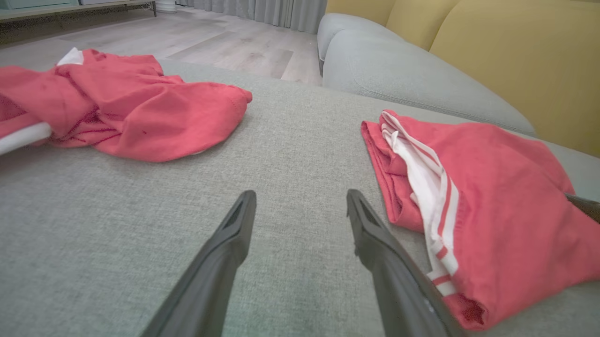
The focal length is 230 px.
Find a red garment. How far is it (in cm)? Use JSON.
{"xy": [511, 239], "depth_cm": 14.1}
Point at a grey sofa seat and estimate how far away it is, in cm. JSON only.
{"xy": [380, 68], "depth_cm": 64.4}
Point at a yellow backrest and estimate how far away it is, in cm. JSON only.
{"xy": [521, 43], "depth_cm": 75.7}
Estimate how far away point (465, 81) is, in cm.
69.2
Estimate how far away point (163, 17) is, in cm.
229.6
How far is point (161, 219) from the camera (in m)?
0.138
